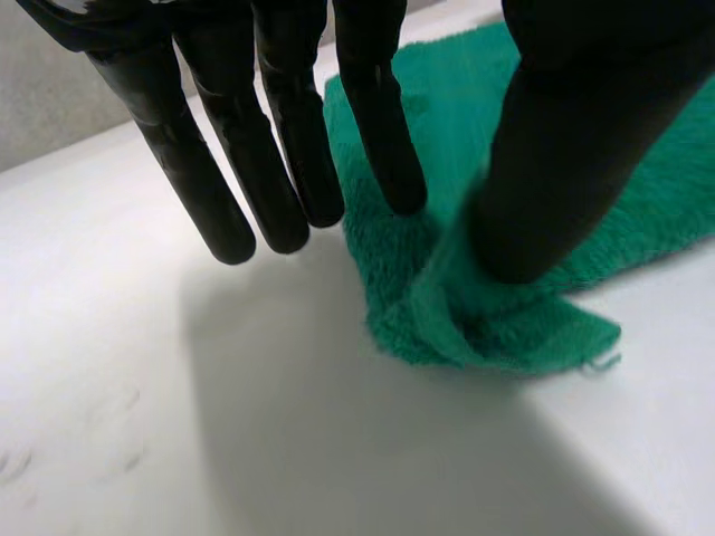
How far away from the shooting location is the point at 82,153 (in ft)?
1.650

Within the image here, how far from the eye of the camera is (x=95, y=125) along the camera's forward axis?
0.583 meters

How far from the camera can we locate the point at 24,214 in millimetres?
336

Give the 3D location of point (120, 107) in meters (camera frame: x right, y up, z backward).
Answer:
(-0.319, 0.220, -0.581)

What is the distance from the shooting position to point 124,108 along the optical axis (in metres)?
0.584

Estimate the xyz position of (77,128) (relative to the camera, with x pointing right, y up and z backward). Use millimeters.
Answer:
(-374, 190, -578)

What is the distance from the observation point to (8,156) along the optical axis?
0.566 meters

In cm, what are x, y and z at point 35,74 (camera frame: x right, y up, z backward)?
(-39.9, 24.4, -53.6)

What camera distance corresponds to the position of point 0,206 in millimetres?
372

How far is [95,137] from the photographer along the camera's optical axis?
564mm

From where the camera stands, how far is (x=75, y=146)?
554 millimetres

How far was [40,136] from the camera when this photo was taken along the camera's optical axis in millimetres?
568
